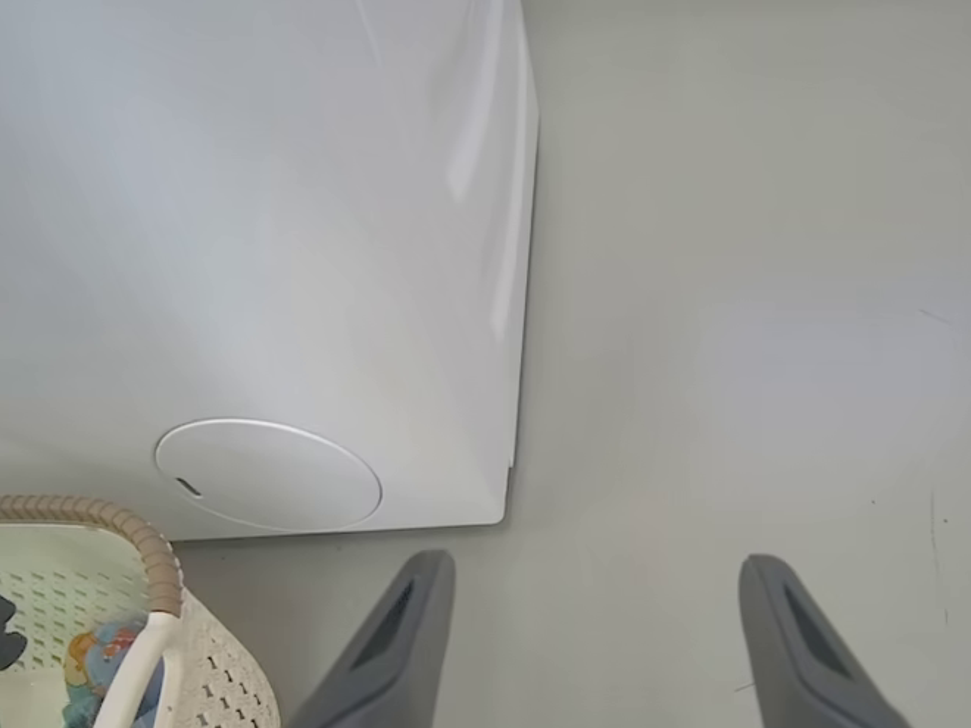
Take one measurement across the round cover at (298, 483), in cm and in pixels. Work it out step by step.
True size ≈ 10.2 cm
Endpoints: (155, 448), (379, 504)
Size in pixels = √((379 - 155)² + (504 - 448)²) = 231 px
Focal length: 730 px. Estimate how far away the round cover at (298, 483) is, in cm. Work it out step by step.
Distance from the camera = focal length × true size / size in pixels = 730 × 10.2 / 231 = 32.2 cm
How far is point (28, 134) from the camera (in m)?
0.196
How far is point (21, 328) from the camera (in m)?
0.263
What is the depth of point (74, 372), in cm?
28.3
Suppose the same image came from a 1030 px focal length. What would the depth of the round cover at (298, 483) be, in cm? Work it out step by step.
Distance from the camera = focal length × true size / size in pixels = 1030 × 10.2 / 231 = 45.5 cm
